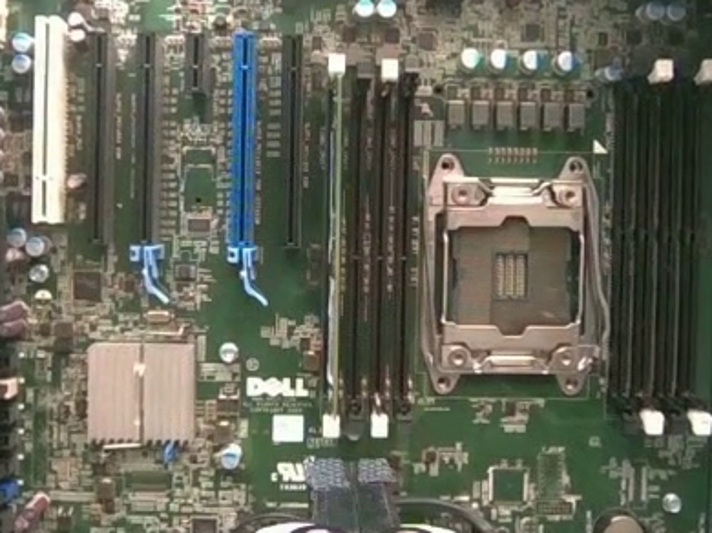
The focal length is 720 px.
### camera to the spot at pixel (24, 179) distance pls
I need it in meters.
Somewhere near 0.304 m.

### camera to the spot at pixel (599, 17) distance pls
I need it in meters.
Somewhere near 0.317 m.

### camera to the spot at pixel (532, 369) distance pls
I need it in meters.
Somewhere near 0.322 m.

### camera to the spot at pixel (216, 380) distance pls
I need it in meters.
Somewhere near 0.317 m.

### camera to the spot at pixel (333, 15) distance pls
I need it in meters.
Somewhere near 0.308 m.

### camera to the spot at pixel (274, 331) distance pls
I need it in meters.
Somewhere near 0.317 m.

